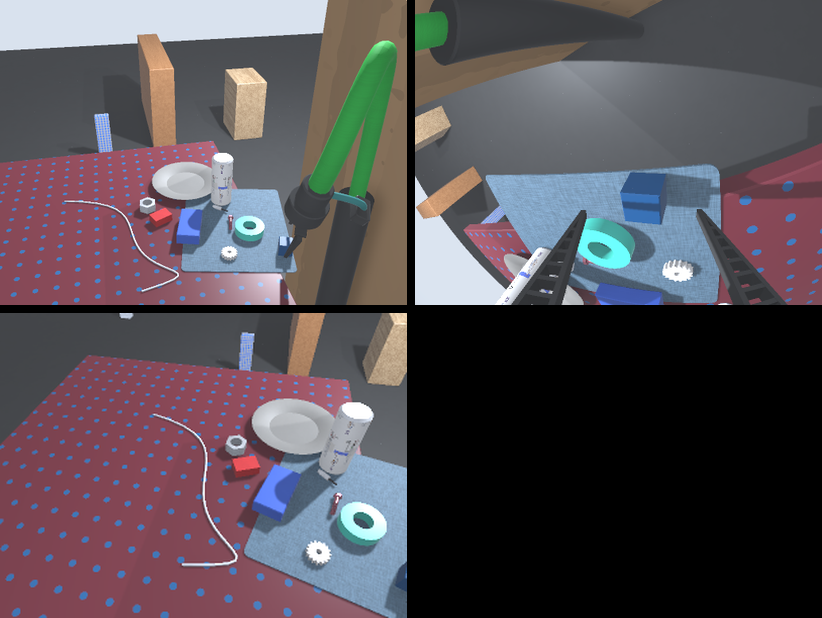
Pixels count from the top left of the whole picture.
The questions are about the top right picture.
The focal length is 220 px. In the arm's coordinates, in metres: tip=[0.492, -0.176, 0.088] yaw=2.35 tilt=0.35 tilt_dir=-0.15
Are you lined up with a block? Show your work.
Block: at (644, 198)
Going straight down, the gripper lands at: (644, 208)
Error right in the image ≈ 0.000 m
Error up in the image ≈ 0.010 m
Image right, in the arm's axes = (cos(yaw), sin(yaw)) = (cos(2.35), sin(2.35)) = (-0.703, 0.711)
Image up, in the arm's axes = (-sin(yaw), cos(yaw)) = (-0.711, -0.703)
Move = error right × image right + error up × image up = 0.000 × (-0.703, 0.711) + 0.010 × (-0.711, -0.703) = (-0.007, -0.007) m
Target = tip + move = (0.492, -0.176) + (-0.007, -0.007) = (0.485, -0.183) m
Length of the move = √((-0.007)² + (-0.007)²) = 0.010 m
Lined up (within 0.02 m)? 0.010 < 0.02, so yes
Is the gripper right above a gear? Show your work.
Gear: at (677, 270)
Going straight down, the gripper lands at: (644, 208)
Error right in the image ≈ 0.041 m
Error up in the image ≈ -0.112 m
Image right, in the arm's axes = (cos(yaw), sin(yaw)) = (cos(2.35), sin(2.35)) = (-0.703, 0.711)
Image up, in the arm's axes = (-sin(yaw), cos(yaw)) = (-0.711, -0.703)
Move = error right × image right + error up × image up = 0.041 × (-0.703, 0.711) + (-0.112) × (-0.711, -0.703) = (0.051, 0.108) m
Target = tip + move = (0.492, -0.176) + (0.051, 0.108) = (0.543, -0.068) m
Length of the move = √(0.051² + 0.108²) = 0.119 m
Lined up (within 0.02 m)? 0.119 ≥ 0.02, so no
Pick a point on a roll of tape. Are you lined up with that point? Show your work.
Roll of tape: at (610, 237)
Going straight down, the gripper lands at: (644, 208)
Error right in the image ≈ -0.035 m
Error up in the image ≈ -0.062 m
Image right, in the arm's axes = (cos(yaw), sin(yaw)) = (cos(2.35), sin(2.35)) = (-0.703, 0.711)
Image up, in the arm's axes = (-sin(yaw), cos(yaw)) = (-0.711, -0.703)
Move = error right × image right + error up × image up = -0.035 × (-0.703, 0.711) + (-0.062) × (-0.711, -0.703) = (0.069, 0.019) m
Target = tip + move = (0.492, -0.176) + (0.069, 0.019) = (0.561, -0.157) m
Length of the move = √(0.069² + 0.019²) = 0.072 m
Lined up (within 0.02 m)? 0.072 ≥ 0.02, so no
